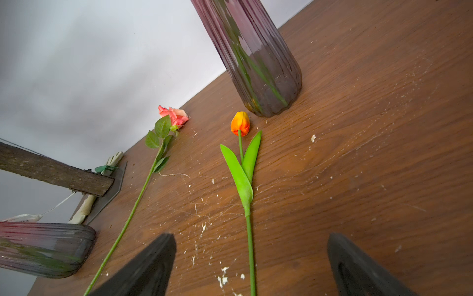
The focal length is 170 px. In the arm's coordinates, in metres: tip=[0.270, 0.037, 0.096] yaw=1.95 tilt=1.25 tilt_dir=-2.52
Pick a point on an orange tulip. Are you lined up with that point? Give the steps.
Orange tulip: pixel (240, 121)
Spot straight below the gripper: (305, 266)
Offset right in the picture ≈ -0.057 m
Offset up in the picture ≈ 0.193 m
Picture right, in the arm's axes = (cos(yaw), sin(yaw)) = (cos(1.95), sin(1.95)) = (-0.370, 0.929)
Picture up, in the arm's axes = (-sin(yaw), cos(yaw)) = (-0.929, -0.370)
Move = offset right · picture right + offset up · picture up = -0.057 · (-0.370, 0.929) + 0.193 · (-0.929, -0.370) = (-0.158, -0.124) m
Goal = tip + move = (0.270, 0.037) + (-0.158, -0.124) = (0.112, -0.087) m
Distance to move = √((-0.158)² + (-0.124)²) = 0.201 m
Lined up (within 0.02 m)? 0.201 ≥ 0.02, so no
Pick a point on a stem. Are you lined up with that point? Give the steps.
Stem: pixel (107, 257)
Spot straight below the gripper: (305, 266)
Offset right in the picture ≈ -0.401 m
Offset up in the picture ≈ 0.038 m
Picture right, in the arm's axes = (cos(yaw), sin(yaw)) = (cos(1.95), sin(1.95)) = (-0.370, 0.929)
Picture up, in the arm's axes = (-sin(yaw), cos(yaw)) = (-0.929, -0.370)
Move = offset right · picture right + offset up · picture up = -0.401 · (-0.370, 0.929) + 0.038 · (-0.929, -0.370) = (0.113, -0.387) m
Goal = tip + move = (0.270, 0.037) + (0.113, -0.387) = (0.383, -0.350) m
Distance to move = √(0.113² + (-0.387)²) = 0.403 m
Lined up (within 0.02 m)? 0.403 ≥ 0.02, so no
